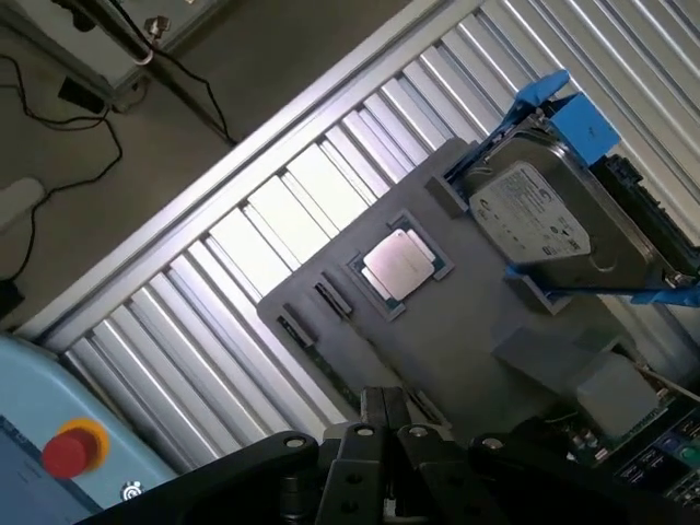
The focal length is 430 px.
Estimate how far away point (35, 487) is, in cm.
29.8
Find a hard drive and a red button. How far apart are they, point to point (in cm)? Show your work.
Hard drive: pixel (538, 202), depth ≈ 22.5 cm
Red button: pixel (69, 454), depth ≈ 27.5 cm
Gap across the image ≈ 32.0 cm
Depth gap = 27.5 - 22.5 = 5.0 cm
Straight-line distance = √(gap across the image² + depth gap²) = √(32.0² + 5.0²) = 32.4 cm
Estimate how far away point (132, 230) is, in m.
1.20
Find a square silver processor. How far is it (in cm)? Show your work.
Position in the image: (399, 263)
Edge pixels: (373, 287), (424, 243)
Span in pixels = √((424 - 373)² + (287 - 243)²) = 67 px
Real span ≈ 5.0 cm
Distance = focal length · real span / span in pixels = 430 · 5.0 / 67 = 32.1 cm
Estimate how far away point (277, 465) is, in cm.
9.2
